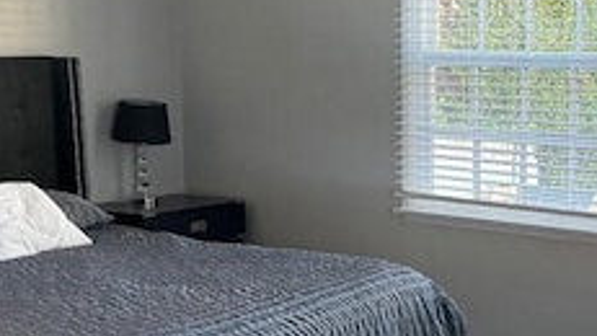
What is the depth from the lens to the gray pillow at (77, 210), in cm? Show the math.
Edges: (43, 189), (112, 220)
Actual size parallel to the image plane ≈ 29.4 cm
Apparent size = √((112 − 43)² + (220 − 189)²) = 76 px
Focal length ≈ 1110 px
Depth = focal length × actual size ÷ apparent size = 1110 × 29.4 ÷ 76 = 429.4 cm
